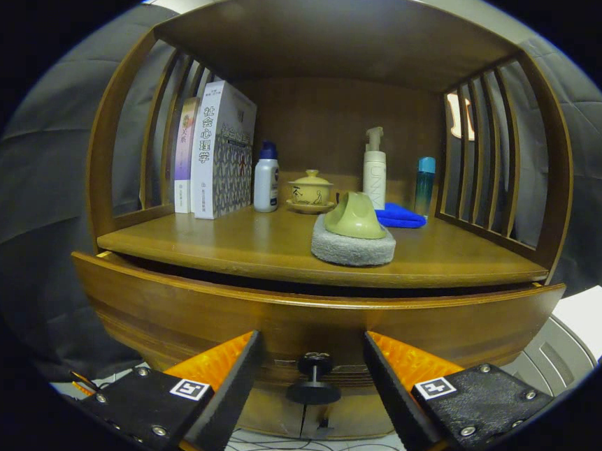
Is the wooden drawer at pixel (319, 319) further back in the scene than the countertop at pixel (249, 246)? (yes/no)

no

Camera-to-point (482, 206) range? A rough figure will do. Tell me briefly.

Roughly 0.31 meters.

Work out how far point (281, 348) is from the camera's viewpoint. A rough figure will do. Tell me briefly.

I'd estimate 0.13 meters.

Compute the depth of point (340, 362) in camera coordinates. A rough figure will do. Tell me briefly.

It's 0.13 meters away.

